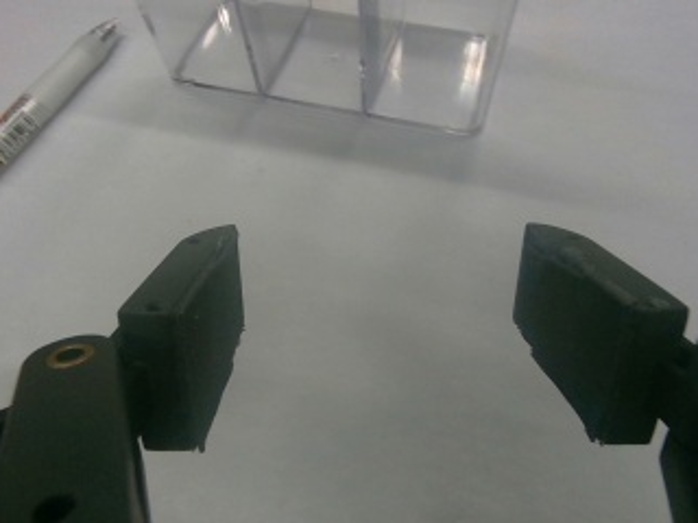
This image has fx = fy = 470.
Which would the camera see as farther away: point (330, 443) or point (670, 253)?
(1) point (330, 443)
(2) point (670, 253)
(2)
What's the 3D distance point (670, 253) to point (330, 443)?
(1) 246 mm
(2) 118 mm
(2)
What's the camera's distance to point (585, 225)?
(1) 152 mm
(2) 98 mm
(1)
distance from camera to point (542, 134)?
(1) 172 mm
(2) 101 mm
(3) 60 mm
(1)
